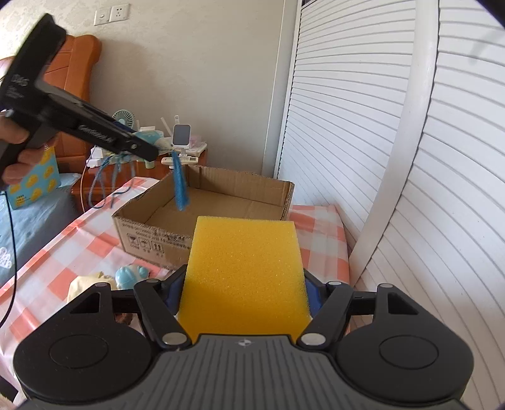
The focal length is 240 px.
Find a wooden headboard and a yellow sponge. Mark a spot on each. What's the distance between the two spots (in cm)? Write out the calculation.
Wooden headboard: pixel (69, 71), depth ≈ 60.9 cm
Yellow sponge: pixel (244, 282), depth ≈ 12.1 cm
Difference across the image ≈ 93.9 cm
Depth difference = 60.9 - 12.1 = 48.8 cm
Straight-line distance = √(difference across the image² + depth difference²) = √(93.9² + 48.8²) = 105.8 cm
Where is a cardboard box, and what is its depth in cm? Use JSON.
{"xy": [155, 232], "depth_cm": 30.9}
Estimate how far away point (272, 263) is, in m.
0.13
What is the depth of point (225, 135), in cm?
102.2
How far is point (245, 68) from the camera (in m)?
0.86
